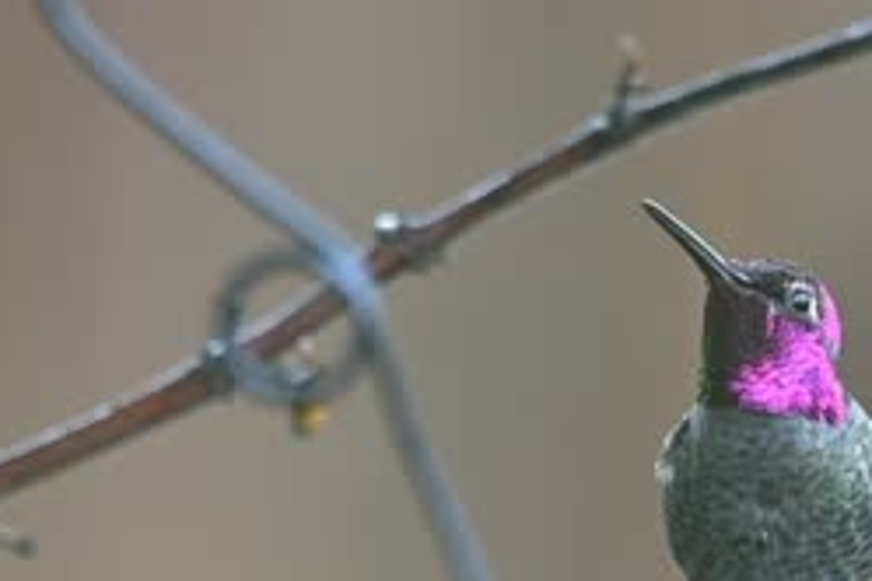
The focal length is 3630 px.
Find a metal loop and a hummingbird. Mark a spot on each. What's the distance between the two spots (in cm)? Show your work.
Metal loop: pixel (274, 372), depth ≈ 45.4 cm
Hummingbird: pixel (775, 474), depth ≈ 60.1 cm
Offset in the image plane ≈ 6.2 cm
Depth offset = 60.1 − 45.4 = 14.7 cm
Total distance = √(offset in the image plane² + depth offset²) = √(6.2² + 14.7²) = 16.0 cm
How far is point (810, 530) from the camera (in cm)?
60.9
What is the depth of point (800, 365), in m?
0.563
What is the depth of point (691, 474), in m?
0.589
